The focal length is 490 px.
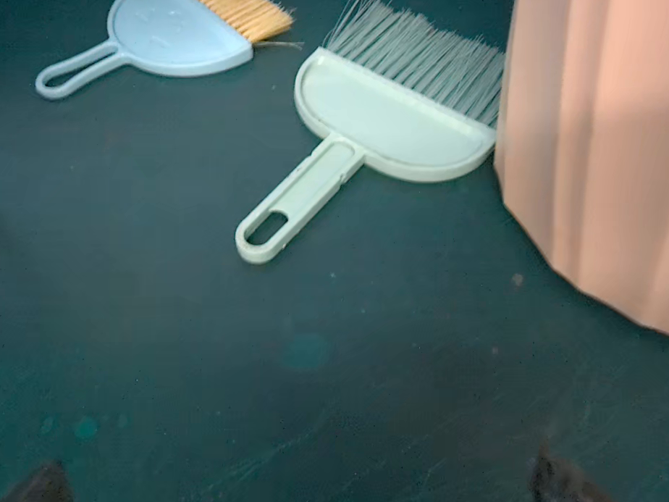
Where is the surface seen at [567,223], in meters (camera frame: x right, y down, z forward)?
(0.090, -0.011, 0.199)

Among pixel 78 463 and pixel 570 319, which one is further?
pixel 570 319

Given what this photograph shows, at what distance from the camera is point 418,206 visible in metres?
0.241

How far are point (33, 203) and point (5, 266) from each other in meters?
0.035

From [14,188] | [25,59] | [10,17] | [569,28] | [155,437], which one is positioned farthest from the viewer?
[10,17]

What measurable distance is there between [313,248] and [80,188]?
0.413 ft

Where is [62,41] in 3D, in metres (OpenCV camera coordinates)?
(-0.187, -0.134, 0.311)

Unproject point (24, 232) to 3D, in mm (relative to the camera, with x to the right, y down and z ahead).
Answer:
(-151, -9, 224)

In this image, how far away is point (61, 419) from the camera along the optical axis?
0.589 feet

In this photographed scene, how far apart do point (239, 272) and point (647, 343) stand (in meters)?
0.170

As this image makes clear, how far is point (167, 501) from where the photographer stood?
0.168 metres

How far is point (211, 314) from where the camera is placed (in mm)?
207

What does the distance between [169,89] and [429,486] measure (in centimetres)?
24.1

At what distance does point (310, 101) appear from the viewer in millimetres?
270

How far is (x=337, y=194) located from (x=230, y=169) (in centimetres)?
5.8

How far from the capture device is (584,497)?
9.0 centimetres

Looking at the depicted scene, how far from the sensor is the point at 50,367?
0.624 ft

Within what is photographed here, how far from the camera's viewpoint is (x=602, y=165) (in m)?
0.172

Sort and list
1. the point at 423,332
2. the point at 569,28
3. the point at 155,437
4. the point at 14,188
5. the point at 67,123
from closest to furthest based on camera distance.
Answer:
the point at 569,28, the point at 155,437, the point at 423,332, the point at 14,188, the point at 67,123

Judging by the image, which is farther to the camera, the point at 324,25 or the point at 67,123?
the point at 324,25

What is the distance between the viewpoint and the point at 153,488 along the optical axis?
17.0cm

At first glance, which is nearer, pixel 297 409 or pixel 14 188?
pixel 297 409

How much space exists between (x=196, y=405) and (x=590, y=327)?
0.529 feet
